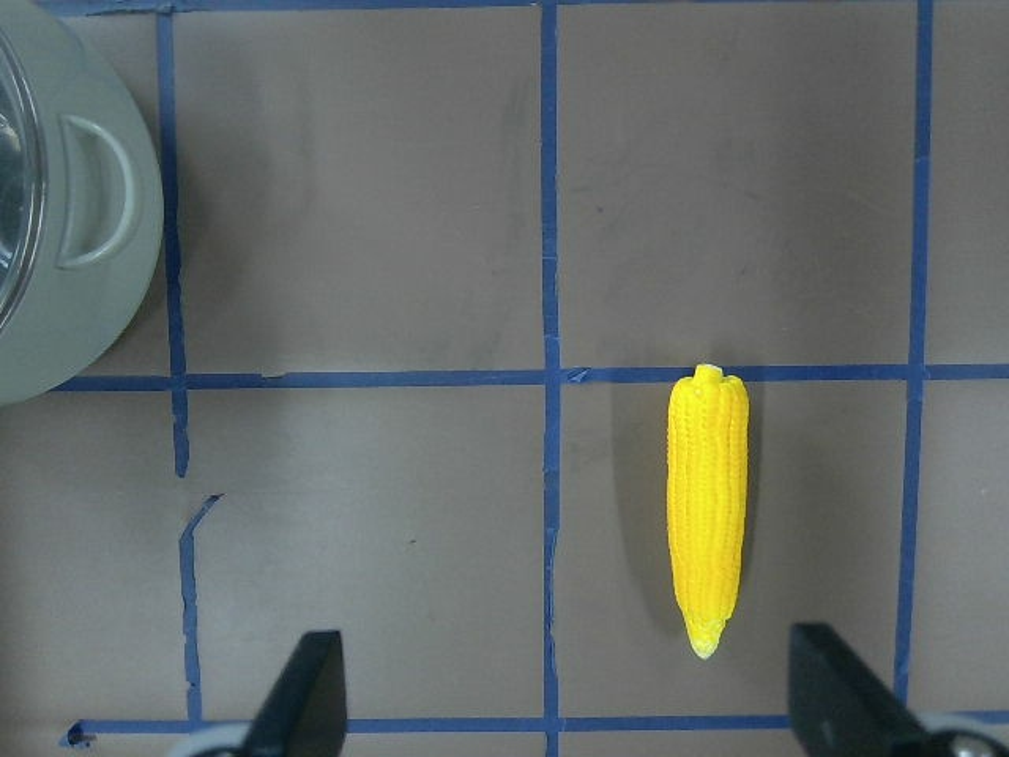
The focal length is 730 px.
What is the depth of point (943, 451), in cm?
47.9
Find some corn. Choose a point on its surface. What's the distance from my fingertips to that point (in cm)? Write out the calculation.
Where the fingertips would meet: pixel (562, 644), depth ≈ 16.0 cm
Corn: pixel (708, 505), depth ≈ 43.6 cm
Forward = object depth − fingertip depth = 43.6 − 16.0 = 27.6 cm
Right of the fingertips ≈ 10.8 cm
Down from the fingertips ≈ 1.6 cm
Straight-line distance = √(forward² + right² + down²) = √(27.6² + 10.8² + 1.6²) = 29.7 cm
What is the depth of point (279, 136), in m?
0.463
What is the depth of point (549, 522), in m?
0.486
